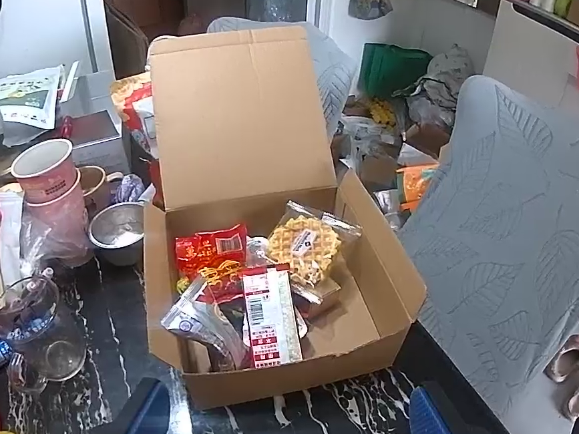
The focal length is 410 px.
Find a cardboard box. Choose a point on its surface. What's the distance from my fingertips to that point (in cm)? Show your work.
Where the fingertips would meet: at (284, 383), depth ≈ 13.1 cm
Cardboard box: at (237, 100), depth ≈ 51.0 cm
Ahead = object depth − fingertip depth = 51.0 − 13.1 = 37.9 cm
Right of the fingertips ≈ -6.4 cm
Down from the fingertips ≈ -26.9 cm
Straight-line distance = √(ahead² + right² + down²) = √(37.9² + (-6.4)² + (-26.9)²) = 46.9 cm
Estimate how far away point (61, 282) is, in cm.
52.9
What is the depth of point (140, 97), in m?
0.486
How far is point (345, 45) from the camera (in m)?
1.929
